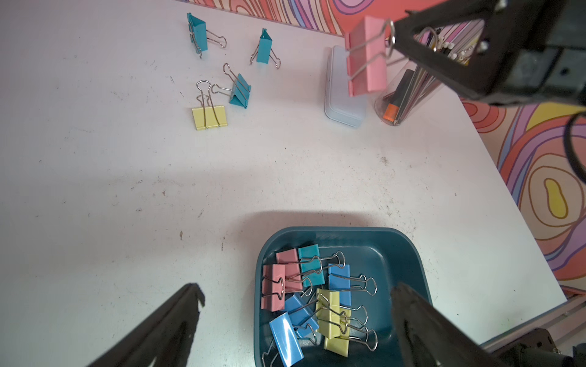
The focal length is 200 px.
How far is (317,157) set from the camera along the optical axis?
0.396 meters

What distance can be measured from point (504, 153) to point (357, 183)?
538 millimetres

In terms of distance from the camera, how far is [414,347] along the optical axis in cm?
8.1

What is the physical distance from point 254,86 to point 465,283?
0.545 meters

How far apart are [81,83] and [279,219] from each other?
14.27 inches

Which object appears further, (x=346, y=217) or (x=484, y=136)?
(x=484, y=136)

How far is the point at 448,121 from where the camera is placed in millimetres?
574

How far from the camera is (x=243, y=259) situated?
29.1cm

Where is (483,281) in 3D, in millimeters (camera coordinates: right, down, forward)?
(374, 186, 403)

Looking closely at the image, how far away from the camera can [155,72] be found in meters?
0.359

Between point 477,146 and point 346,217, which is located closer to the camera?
point 346,217

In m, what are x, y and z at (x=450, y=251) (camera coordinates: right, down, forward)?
(0.311, 0.132, 0.406)

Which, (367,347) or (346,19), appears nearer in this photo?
(367,347)

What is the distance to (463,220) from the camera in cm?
44.8

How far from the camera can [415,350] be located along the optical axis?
8.1 cm

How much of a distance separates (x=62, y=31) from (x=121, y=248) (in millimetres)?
359

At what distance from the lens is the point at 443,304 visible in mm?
359

